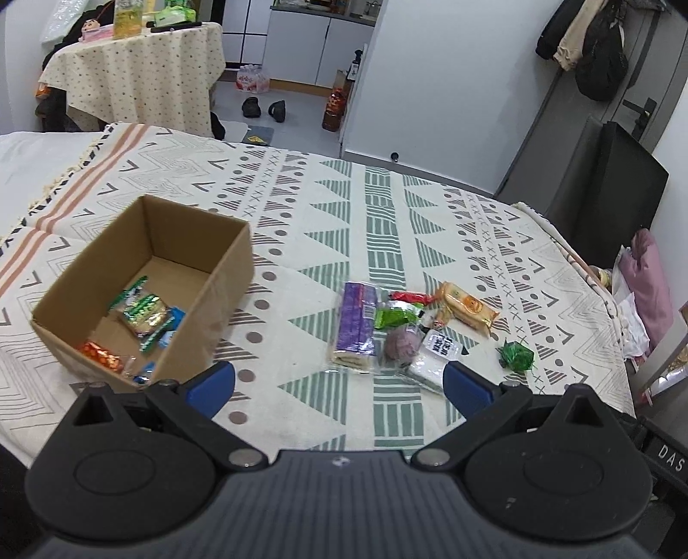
### Report the depth value at the orange wrapper at (101, 355).
Roughly 0.249 m from the viewpoint.

### Is there a mauve round snack in this image? Answer yes or no.
Yes

### What's the range from the camera to the purple packet?
Its depth is about 0.356 m.

### Give an estimate of the distance between the point at (378, 439) and the point at (256, 404).
My estimate is 0.126 m.

### Depth to the point at (301, 142), please.
1.686 m.

